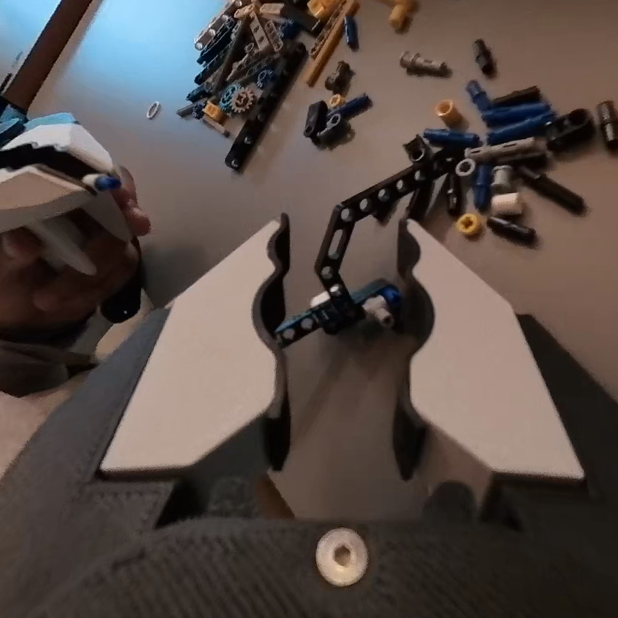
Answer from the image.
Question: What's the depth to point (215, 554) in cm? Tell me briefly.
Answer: It's 5.5 centimetres away.

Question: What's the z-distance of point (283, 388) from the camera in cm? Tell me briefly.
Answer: That's 8.0 centimetres.

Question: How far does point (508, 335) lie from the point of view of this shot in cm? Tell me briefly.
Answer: 8.5 centimetres.

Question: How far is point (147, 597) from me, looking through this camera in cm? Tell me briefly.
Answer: 5.2 centimetres, roughly.

